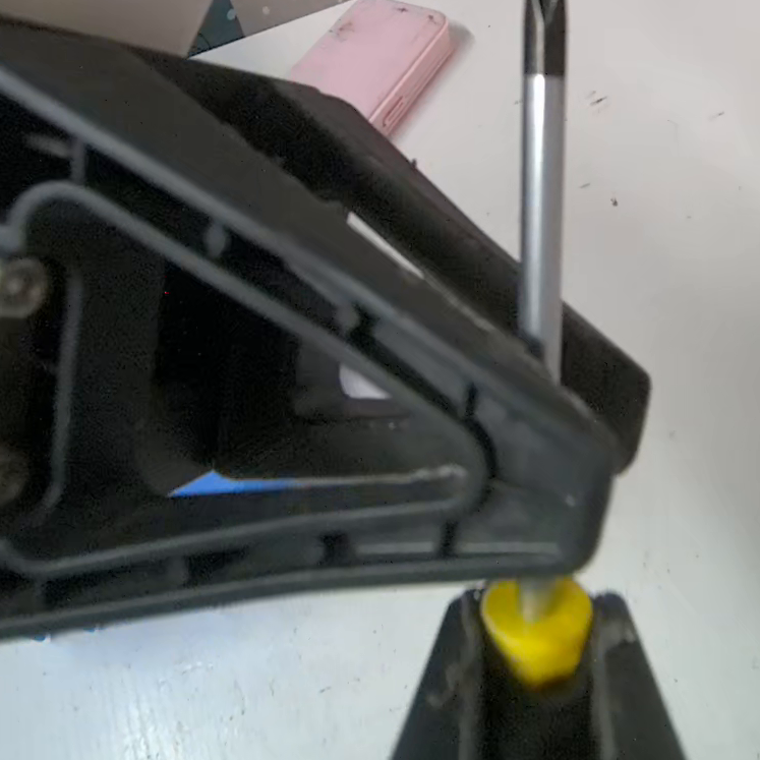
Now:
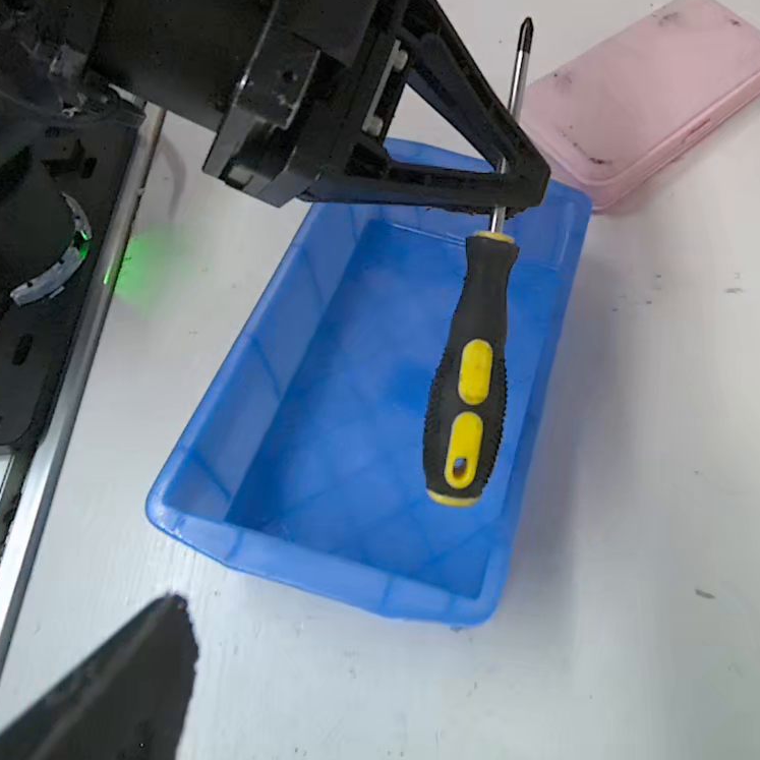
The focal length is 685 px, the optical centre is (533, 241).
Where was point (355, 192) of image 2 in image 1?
moved
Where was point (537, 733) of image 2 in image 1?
[354, 641]
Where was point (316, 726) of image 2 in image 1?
[162, 731]
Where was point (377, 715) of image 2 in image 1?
[214, 696]
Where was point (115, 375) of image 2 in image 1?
out of view
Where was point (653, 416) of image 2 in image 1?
hidden
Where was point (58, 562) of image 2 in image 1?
out of view
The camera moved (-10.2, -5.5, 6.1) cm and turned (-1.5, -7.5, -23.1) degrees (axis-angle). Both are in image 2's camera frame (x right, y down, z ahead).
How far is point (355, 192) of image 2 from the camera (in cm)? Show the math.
In image 1: it moved, so can't triangulate
Estimated depth ≈ 19.7 cm
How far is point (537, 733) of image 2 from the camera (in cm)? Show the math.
In image 1: (354, 641)
Lens distortion: small, but non-square pixels can throw off triangulation
Estimated depth ≈ 27.1 cm
